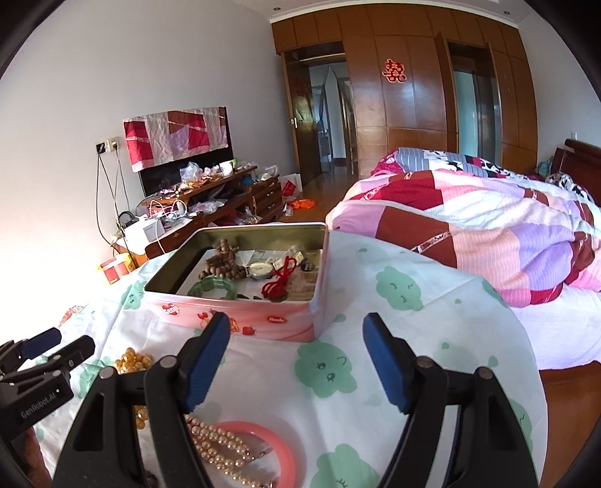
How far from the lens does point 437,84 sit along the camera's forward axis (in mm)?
1741

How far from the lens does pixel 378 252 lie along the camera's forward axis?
295mm

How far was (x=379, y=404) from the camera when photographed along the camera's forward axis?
0.133m

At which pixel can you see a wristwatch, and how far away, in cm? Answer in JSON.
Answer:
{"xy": [258, 269], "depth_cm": 29.2}

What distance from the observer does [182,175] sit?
4.401 feet

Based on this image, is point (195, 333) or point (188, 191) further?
point (188, 191)

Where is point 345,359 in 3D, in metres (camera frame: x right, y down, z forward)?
(0.044, 0.086, 0.176)

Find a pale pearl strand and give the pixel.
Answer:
(221, 446)

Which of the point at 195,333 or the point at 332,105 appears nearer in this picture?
the point at 195,333

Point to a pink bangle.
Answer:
(277, 451)

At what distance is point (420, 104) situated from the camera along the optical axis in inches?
78.88

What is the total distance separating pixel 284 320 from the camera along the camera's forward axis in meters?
0.191

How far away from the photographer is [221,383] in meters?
0.170

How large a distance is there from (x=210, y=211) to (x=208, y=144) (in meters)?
0.652

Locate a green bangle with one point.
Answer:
[213,287]

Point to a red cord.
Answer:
(279, 282)

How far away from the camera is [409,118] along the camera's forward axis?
2.167 metres

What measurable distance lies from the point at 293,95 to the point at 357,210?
3.042 meters

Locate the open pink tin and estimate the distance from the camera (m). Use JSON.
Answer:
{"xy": [263, 323], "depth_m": 0.198}

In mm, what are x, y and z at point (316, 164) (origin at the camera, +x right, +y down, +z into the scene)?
(390, -1517, 3598)

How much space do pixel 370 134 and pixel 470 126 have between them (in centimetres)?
170.4

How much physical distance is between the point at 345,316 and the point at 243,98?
255.2 centimetres

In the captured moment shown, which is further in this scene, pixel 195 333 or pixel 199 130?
pixel 199 130
